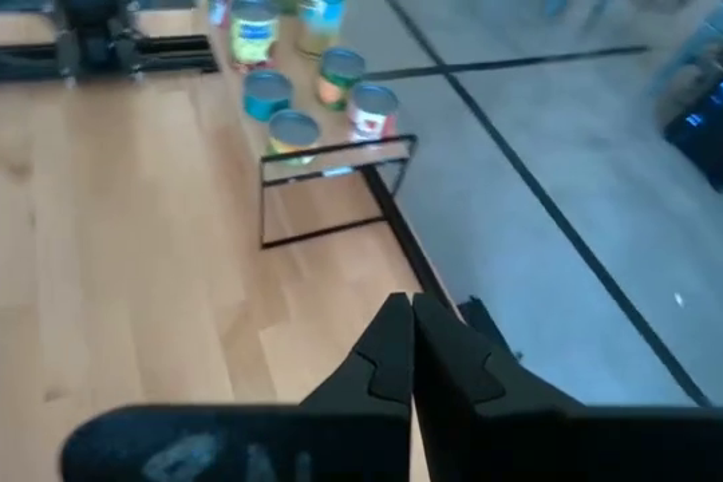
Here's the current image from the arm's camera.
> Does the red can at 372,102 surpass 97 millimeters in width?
No
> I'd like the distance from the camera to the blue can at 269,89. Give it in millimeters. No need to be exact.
543
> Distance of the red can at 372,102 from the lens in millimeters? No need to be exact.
532
